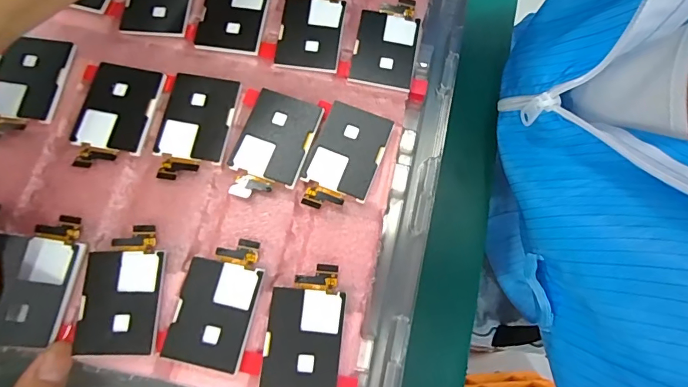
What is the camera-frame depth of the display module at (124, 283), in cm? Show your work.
Edge pixels: (135, 227), (120, 357)
True size parallel to the image plane ≈ 6.0 cm
Apparent size = √((135 - 120)² + (357 - 227)²) = 131 px
Focal length ≈ 440 px
Depth = focal length · true size / apparent size = 440 · 6.0 / 131 = 20.2 cm
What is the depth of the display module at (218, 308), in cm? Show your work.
Edge pixels: (246, 242), (212, 370)
True size parallel to the image plane ≈ 6.2 cm
Apparent size = √((246 - 212)² + (370 - 242)²) = 132 px
Depth = focal length · true size / apparent size = 440 · 6.2 / 132 = 20.7 cm
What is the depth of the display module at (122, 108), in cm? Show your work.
Edge pixels: (119, 65), (86, 167)
True size parallel to the image plane ≈ 5.6 cm
Apparent size = √((119 - 86)² + (167 - 65)²) = 107 px
Depth = focal length · true size / apparent size = 440 · 5.6 / 107 = 23.0 cm
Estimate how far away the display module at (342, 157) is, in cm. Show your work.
Edge pixels: (358, 108), (323, 200)
True size parallel to the image plane ≈ 5.2 cm
Apparent size = √((358 - 323)² + (200 - 108)²) = 98 px
Depth = focal length · true size / apparent size = 440 · 5.2 / 98 = 23.3 cm
